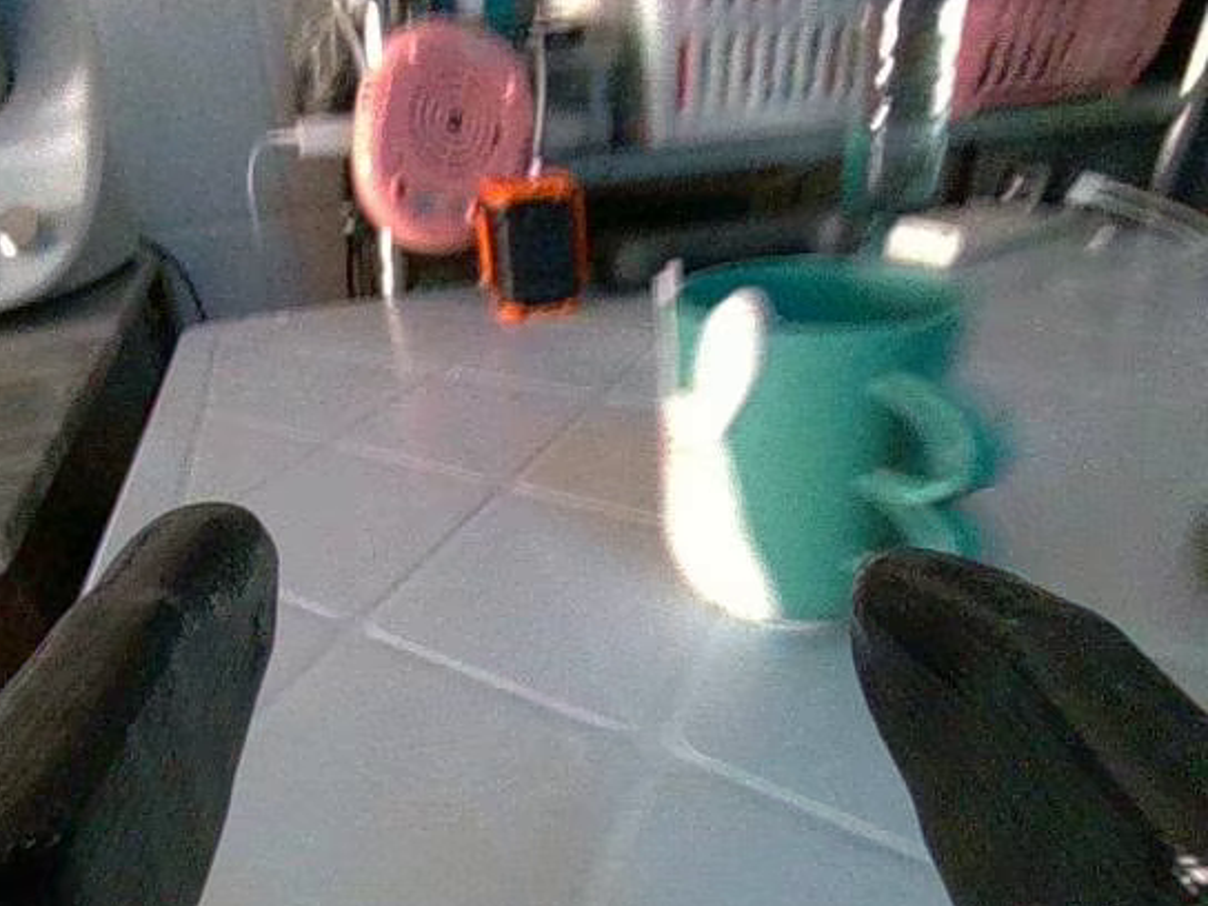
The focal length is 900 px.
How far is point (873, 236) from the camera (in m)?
0.685
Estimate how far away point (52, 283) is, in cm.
68.7
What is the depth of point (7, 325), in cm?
70.2
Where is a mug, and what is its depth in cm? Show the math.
Location: (820, 449)
Edges: (662, 444), (988, 434)
Size in pixels = sqrt((988 - 662)^2 + (444 - 434)^2) = 326 px
True size ≈ 8.7 cm
Depth = focal length * true size / size in pixels = 900 * 8.7 / 326 = 24.0 cm
